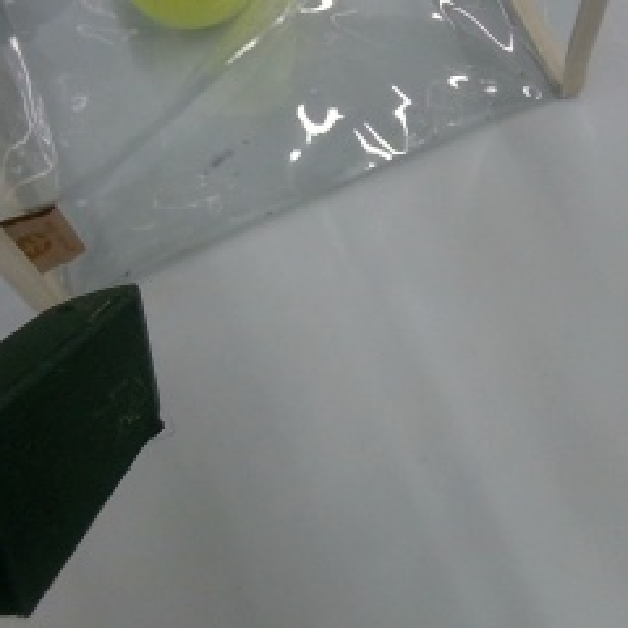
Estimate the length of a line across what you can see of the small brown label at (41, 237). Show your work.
Physical size ≈ 1.8 cm
Edge pixels: (24, 251), (65, 220)
Size in pixels = √((65 − 24)² + (251 − 220)²) = 51 px
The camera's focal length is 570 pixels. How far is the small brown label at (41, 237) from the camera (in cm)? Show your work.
Depth = focal length × physical size ÷ size in pixels = 570 × 1.8 ÷ 51 = 20.1 cm
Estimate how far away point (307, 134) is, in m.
0.252
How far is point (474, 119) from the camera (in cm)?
25.4
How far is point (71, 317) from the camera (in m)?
0.076
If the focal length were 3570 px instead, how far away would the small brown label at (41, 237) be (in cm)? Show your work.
Depth = focal length × physical size ÷ size in pixels = 3570 × 1.8 ÷ 51 = 126.0 cm
